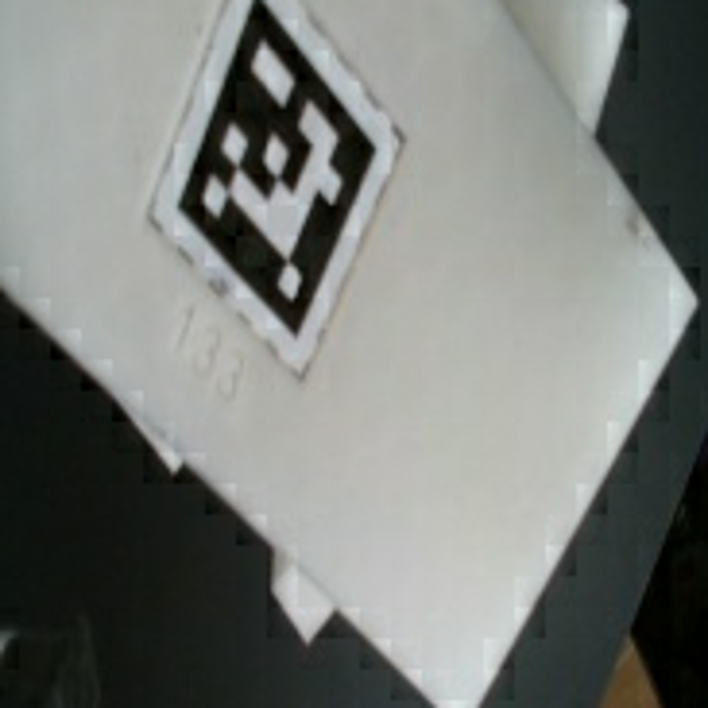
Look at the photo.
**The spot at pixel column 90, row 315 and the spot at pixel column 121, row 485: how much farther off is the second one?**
19.8cm

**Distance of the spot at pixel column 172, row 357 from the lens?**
8.5cm

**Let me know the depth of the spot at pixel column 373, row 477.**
9.4cm

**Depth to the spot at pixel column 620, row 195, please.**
8.7cm

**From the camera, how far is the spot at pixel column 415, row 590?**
10.0cm

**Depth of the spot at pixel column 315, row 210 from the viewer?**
8.3cm

